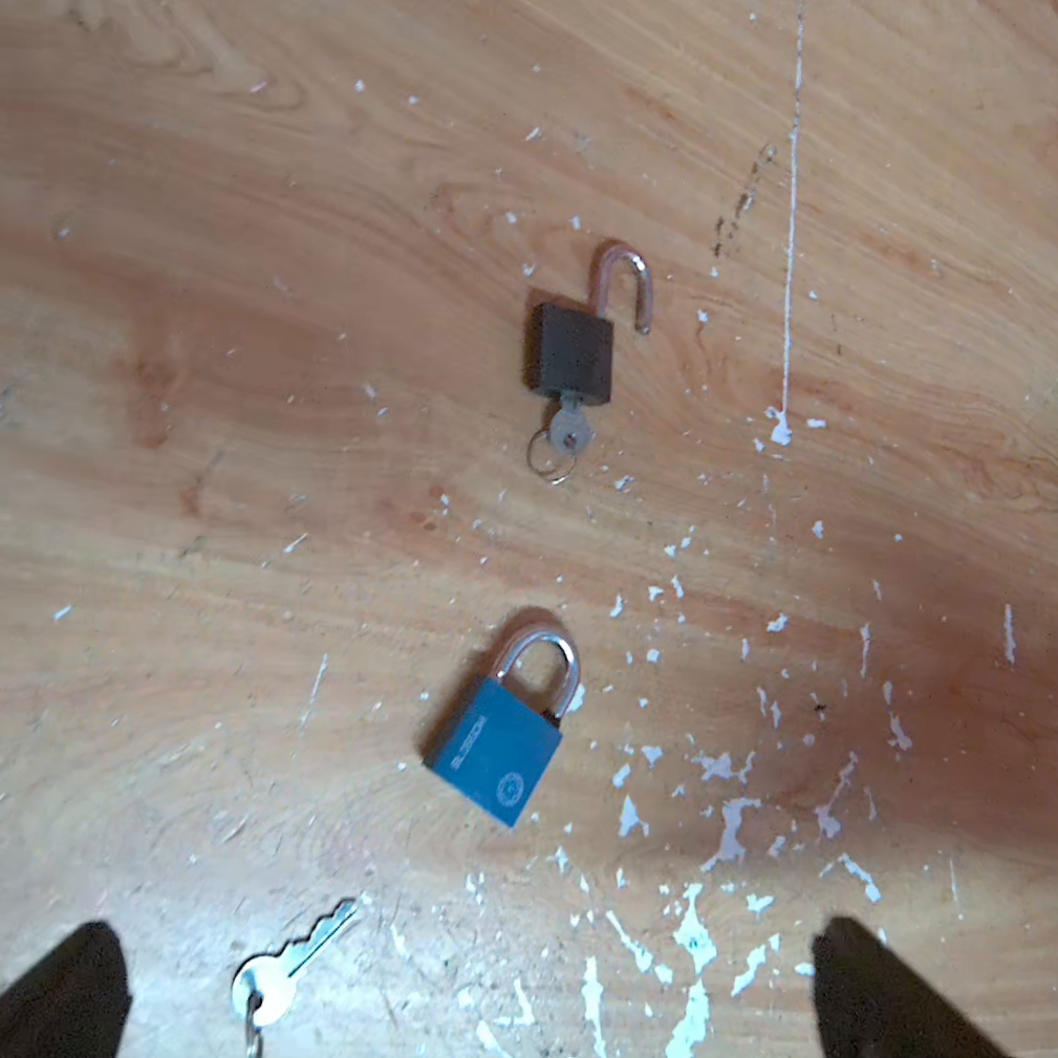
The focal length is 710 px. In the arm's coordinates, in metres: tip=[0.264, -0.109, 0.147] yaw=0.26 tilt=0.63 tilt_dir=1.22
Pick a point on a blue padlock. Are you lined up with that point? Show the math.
Blue padlock: pixel (492, 754)
Going straight down, the gripper lands at: (286, 747)
Gap right in the image ≈ 0.064 m
Gap up in the image ≈ -0.005 m
Image right, in the arm's axes = (cos(yaw), sin(yaw)) = (cos(0.26), sin(0.26)) = (0.966, 0.257)
Image up, in the arm's axes = (-sin(yaw), cos(yaw)) = (-0.257, 0.966)
Move = gap right × image right + gap up × image up = 0.064 × (0.966, 0.257) + (-0.005) × (-0.257, 0.966) = (0.063, 0.012) m
New position = tip + move = (0.264, -0.109) + (0.063, 0.012) = (0.327, -0.097) m
Length of the move = √(0.063² + 0.012²) = 0.064 m
Lined up (within 0.02 m)? 0.064 ≥ 0.02, so no
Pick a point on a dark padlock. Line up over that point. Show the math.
Dark padlock: pixel (576, 335)
Going straight down, the gripper lands at: (286, 747)
Gap right in the image ≈ 0.098 m
Gap up in the image ≈ 0.130 m
Image right, in the arm's axes = (cos(yaw), sin(yaw)) = (cos(0.26), sin(0.26)) = (0.966, 0.257)
Image up, in the arm's axes = (-sin(yaw), cos(yaw)) = (-0.257, 0.966)
Move = gap right × image right + gap up × image up = 0.098 × (0.966, 0.257) + 0.130 × (-0.257, 0.966) = (0.061, 0.151) m
New position = tip + move = (0.264, -0.109) + (0.061, 0.151) = (0.325, 0.042) m
Length of the move = √(0.061² + 0.151²) = 0.163 m
Already lined up (within 0.02 m)? 0.163 ≥ 0.02, so no
